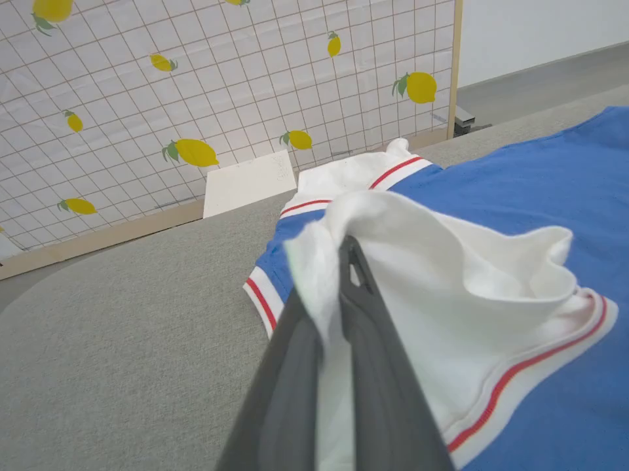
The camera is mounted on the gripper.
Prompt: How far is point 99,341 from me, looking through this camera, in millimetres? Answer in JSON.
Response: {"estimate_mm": 272}

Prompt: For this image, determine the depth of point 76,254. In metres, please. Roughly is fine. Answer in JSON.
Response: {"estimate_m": 0.95}

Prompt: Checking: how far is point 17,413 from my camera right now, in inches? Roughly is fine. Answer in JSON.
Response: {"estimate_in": 10}

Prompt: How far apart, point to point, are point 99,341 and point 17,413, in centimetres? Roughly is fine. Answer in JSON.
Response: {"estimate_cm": 8}

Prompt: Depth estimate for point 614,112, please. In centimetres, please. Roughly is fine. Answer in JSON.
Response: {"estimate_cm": 29}

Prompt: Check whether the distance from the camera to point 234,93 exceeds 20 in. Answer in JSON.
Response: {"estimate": true}

